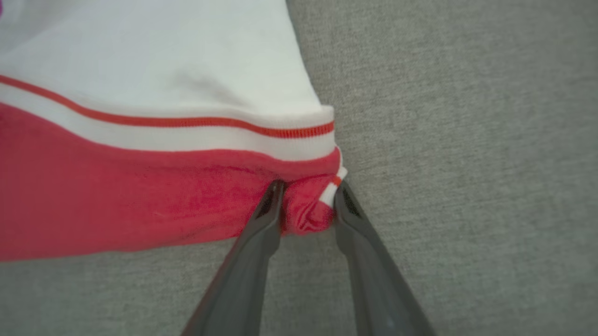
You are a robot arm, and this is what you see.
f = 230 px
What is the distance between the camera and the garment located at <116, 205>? Roughly 9.6 cm from the viewpoint.
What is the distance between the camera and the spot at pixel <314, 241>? Roughly 9.1 cm from the viewpoint.
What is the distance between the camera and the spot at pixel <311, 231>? Roughly 8.8 cm from the viewpoint.
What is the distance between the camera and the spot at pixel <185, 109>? Roughly 10.0 cm from the viewpoint.
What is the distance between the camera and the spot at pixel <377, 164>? Roughly 9.3 cm from the viewpoint.
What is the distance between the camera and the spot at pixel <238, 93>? Roughly 9.6 cm from the viewpoint.
